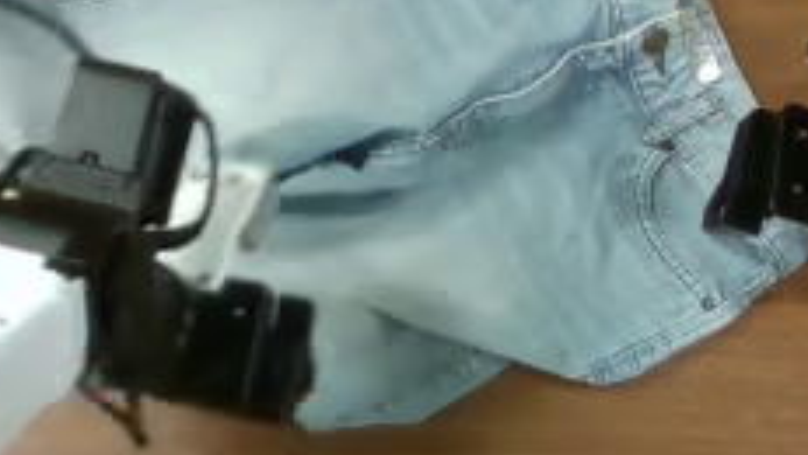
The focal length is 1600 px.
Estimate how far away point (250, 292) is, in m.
0.78
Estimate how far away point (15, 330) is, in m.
0.56
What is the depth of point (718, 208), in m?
0.94
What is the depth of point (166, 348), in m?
0.74
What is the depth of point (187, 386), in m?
0.78
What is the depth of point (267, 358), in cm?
79.3
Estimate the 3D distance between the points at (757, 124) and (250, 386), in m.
0.32
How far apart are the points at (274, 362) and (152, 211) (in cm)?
11.8
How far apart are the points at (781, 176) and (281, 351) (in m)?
0.29
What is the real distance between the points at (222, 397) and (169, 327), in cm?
5.2
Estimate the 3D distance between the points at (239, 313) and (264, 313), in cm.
1.2
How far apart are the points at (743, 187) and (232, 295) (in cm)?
29.2
